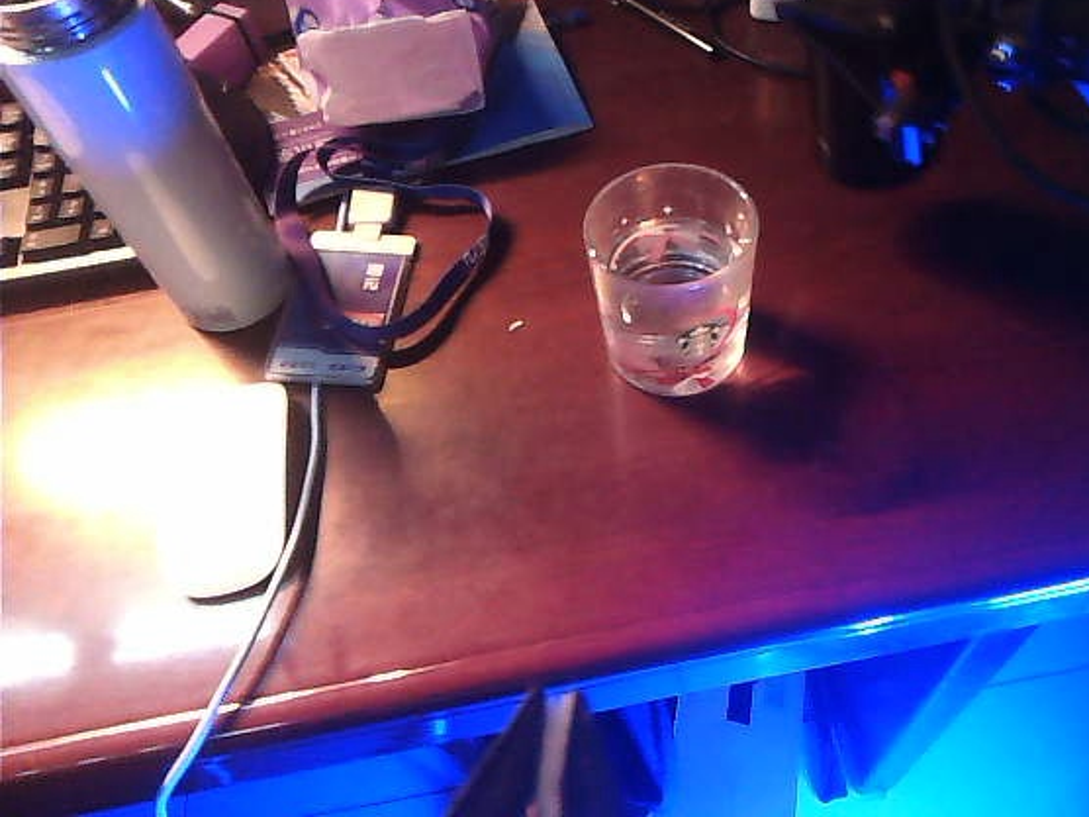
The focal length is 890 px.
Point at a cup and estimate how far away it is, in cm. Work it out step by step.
Location: (670, 279)
Opposite edges: (670, 163), (670, 396)
Size in the image = 396 − 163 = 233 px
Real size ≈ 11.5 cm
Depth = focal length × real size / size in the image = 890 × 11.5 / 233 = 43.9 cm
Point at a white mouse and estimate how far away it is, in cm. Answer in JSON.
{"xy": [226, 484], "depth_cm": 42.4}
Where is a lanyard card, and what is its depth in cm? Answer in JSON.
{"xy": [353, 298], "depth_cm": 49.1}
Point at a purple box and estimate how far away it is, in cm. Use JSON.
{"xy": [382, 24], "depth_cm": 49.6}
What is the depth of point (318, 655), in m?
0.382
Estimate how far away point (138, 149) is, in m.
0.388
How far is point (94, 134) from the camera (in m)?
0.377
